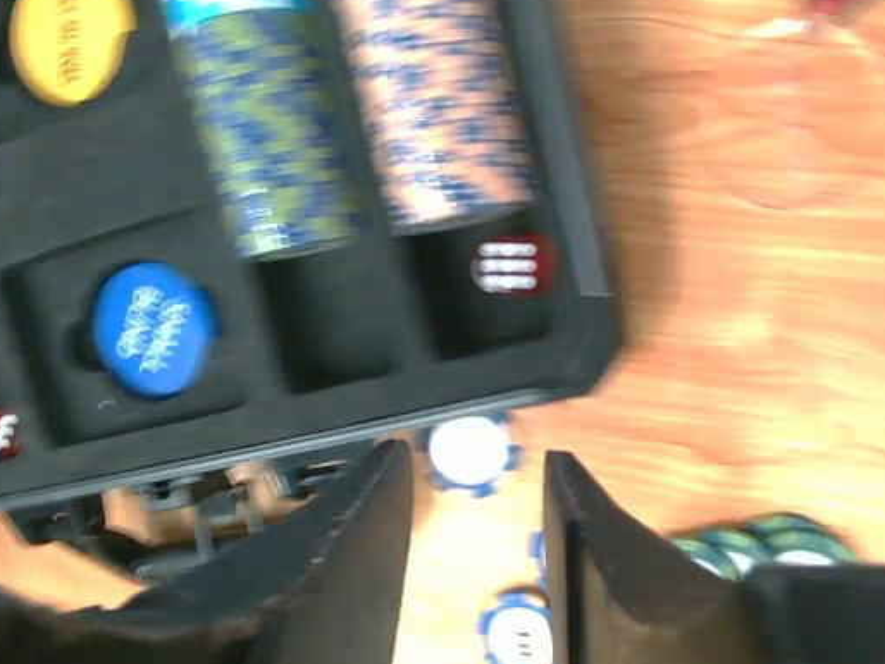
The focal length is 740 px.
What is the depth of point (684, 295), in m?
0.251
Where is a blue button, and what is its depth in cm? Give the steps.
Position in the image: (154, 329)
Edge pixels: (106, 282), (199, 374)
Size in pixels = √((199 − 106)² + (374 − 282)²) = 131 px
True size ≈ 4.9 cm
Distance from the camera = focal length × true size ÷ size in pixels = 740 × 4.9 ÷ 131 = 27.7 cm
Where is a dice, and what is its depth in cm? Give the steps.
Position in the image: (513, 265)
Edge pixels: (472, 264), (555, 264)
Size in pixels = 555 − 472 = 83 px
True size ≈ 2.5 cm
Distance from the camera = focal length × true size ÷ size in pixels = 740 × 2.5 ÷ 83 = 22.3 cm
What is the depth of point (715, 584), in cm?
7.9
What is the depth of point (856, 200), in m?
0.233
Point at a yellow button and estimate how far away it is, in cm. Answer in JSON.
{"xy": [73, 19], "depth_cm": 25.5}
